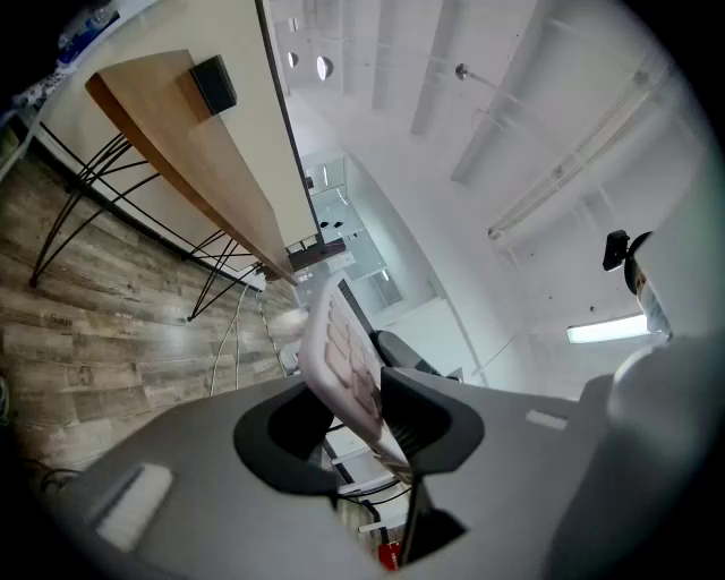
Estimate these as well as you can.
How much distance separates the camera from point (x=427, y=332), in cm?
281 cm
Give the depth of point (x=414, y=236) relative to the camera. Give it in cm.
229 cm
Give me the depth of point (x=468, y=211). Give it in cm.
239 cm
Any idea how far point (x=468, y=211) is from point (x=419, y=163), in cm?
123 cm
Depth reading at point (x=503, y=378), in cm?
182 cm
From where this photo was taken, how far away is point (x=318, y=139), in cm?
295 cm
